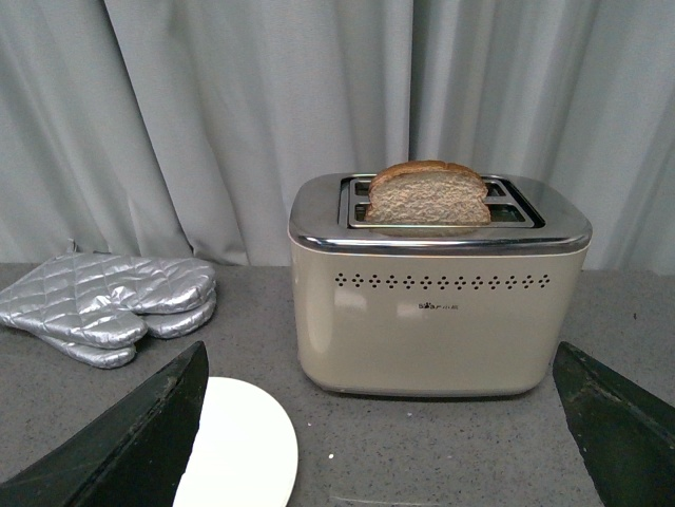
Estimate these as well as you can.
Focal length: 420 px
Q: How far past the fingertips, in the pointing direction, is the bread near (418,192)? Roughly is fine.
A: 10 in ahead.
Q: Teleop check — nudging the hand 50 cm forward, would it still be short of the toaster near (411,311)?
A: No
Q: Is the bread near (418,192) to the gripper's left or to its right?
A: The bread near (418,192)? right.
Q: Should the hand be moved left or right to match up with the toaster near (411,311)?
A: I'm going with right.
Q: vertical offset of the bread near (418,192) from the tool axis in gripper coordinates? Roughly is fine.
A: The TCP, moving up or down in the gripper frame to center on the bread near (418,192), needs to go 2 in down.
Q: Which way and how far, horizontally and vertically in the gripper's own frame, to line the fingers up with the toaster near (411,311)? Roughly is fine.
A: The gripper should go 2 in right and 6 in down.
